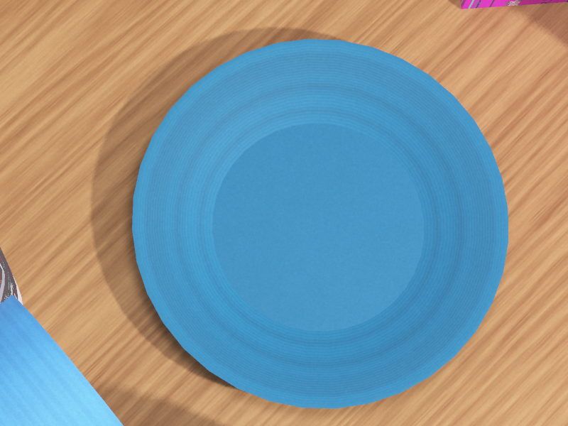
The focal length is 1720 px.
d(the spot at pixel (42, 383), the plate @ (320, 224)):
14.5 inches.
the plate @ (320, 224) distance from lens:
40.1 inches.
the spot at pixel (21, 181) range from camera:
39.9 inches.
depth to the spot at pixel (213, 234):
39.8 inches.
the spot at pixel (319, 236) z distance from camera:
40.0 inches.
nearer item, the spot at pixel (224, 135) vs the spot at pixel (42, 383):
The spot at pixel (42, 383).
depth of the spot at pixel (265, 380):
38.6 inches.
